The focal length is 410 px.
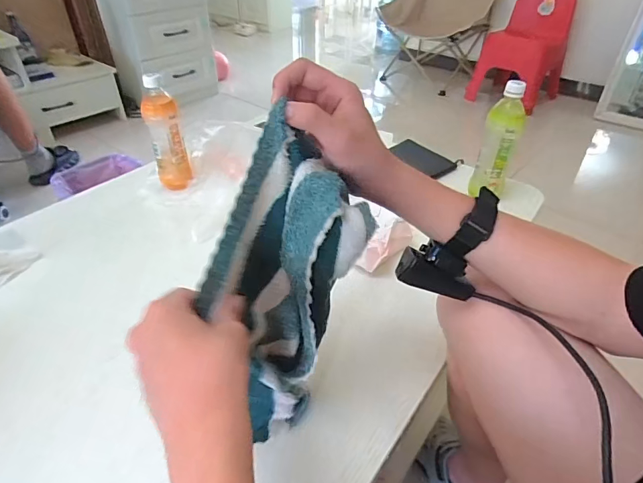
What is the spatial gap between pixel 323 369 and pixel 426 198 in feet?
0.937

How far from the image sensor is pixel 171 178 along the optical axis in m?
0.774

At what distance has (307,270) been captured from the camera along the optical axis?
1.041ft

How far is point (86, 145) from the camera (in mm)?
1864

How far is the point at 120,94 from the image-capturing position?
6.202 ft

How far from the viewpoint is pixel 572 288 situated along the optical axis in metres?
0.347

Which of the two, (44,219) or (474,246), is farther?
(44,219)

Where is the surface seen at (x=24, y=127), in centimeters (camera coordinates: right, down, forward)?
(-104.5, -40.0, 143.4)

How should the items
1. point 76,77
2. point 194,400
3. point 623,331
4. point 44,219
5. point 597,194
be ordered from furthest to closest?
point 597,194, point 76,77, point 44,219, point 623,331, point 194,400

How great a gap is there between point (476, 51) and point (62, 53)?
2.173m

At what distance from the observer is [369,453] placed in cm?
42.2

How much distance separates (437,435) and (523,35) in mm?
2378

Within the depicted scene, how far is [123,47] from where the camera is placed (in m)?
1.841

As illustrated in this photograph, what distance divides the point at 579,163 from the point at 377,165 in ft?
7.094

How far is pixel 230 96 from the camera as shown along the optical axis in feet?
7.610

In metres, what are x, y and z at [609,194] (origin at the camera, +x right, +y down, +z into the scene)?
(1.363, -0.224, 1.929)

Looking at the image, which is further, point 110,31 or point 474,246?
point 110,31

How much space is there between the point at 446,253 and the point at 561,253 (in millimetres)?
100

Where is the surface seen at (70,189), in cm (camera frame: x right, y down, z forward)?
(-70.0, -14.5, 113.7)

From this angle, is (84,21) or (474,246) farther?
(84,21)

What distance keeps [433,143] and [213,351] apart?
2601 millimetres

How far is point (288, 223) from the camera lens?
0.327 m

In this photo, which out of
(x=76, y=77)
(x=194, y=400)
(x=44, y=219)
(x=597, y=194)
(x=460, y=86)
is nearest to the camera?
(x=194, y=400)
